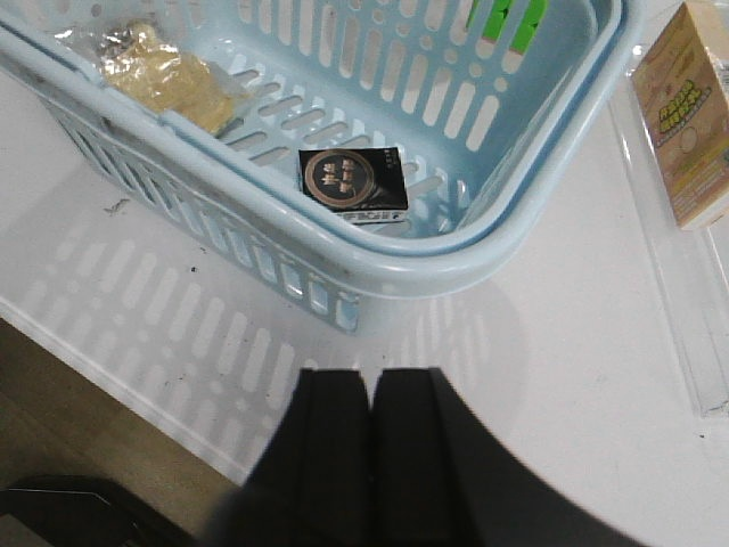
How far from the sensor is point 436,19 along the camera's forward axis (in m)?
0.360

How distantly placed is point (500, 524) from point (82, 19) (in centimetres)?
39.0

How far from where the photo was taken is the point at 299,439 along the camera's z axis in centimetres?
8.8

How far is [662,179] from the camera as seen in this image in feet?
1.512

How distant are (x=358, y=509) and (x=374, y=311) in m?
0.232

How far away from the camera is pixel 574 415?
370 mm

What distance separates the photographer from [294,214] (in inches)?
7.87

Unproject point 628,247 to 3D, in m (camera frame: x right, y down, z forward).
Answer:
(0.204, -0.010, 0.432)

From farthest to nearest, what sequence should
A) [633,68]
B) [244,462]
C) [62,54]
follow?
1. [633,68]
2. [244,462]
3. [62,54]

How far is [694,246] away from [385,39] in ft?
0.931

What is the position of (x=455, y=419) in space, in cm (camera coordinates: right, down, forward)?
(1.5, 2.6, 9.0)

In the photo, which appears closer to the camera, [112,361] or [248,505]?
[248,505]

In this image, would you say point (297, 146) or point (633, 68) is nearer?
point (297, 146)

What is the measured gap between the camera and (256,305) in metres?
0.381

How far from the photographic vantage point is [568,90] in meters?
0.245

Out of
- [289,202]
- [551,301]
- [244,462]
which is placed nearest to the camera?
[289,202]

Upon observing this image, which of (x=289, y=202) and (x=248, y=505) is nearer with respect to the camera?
(x=248, y=505)

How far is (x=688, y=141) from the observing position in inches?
16.77

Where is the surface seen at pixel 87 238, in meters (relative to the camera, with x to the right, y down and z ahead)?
(-0.189, -0.015, 0.390)

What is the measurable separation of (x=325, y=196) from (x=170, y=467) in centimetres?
86.9

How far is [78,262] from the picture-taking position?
1.252 ft

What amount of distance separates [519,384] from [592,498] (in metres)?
0.078

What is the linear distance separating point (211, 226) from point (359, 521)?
299 millimetres
